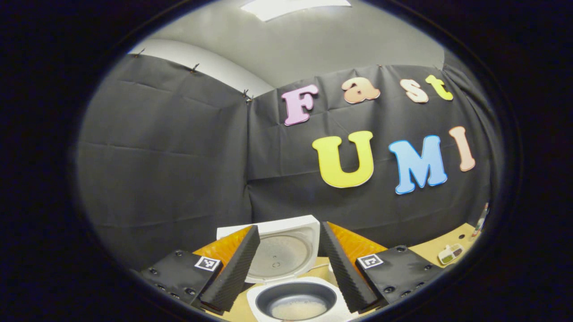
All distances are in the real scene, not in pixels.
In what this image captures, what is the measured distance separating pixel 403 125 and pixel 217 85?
1.456 m

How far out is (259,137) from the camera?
1148mm

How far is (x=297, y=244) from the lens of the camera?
1.128 ft

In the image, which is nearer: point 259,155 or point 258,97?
point 259,155

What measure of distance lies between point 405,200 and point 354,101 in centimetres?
76.0

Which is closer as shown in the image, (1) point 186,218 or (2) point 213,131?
(1) point 186,218

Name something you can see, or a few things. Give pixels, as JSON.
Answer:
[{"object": "white rice cooker", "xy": [297, 302]}]

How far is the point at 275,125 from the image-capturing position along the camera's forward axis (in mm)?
1090

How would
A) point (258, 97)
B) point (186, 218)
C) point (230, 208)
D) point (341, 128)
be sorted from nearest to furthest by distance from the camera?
point (186, 218)
point (341, 128)
point (230, 208)
point (258, 97)

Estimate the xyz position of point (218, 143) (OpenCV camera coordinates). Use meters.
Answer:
(-0.495, -0.165, 0.941)

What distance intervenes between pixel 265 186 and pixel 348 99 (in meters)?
0.906

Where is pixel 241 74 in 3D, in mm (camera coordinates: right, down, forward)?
(-822, -1809, 2014)

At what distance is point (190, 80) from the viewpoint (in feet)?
2.347

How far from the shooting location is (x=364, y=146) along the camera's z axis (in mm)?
724

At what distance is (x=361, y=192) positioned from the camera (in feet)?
2.329

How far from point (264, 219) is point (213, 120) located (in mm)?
914

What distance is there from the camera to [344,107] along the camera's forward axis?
0.825m

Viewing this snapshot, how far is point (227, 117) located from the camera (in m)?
1.055
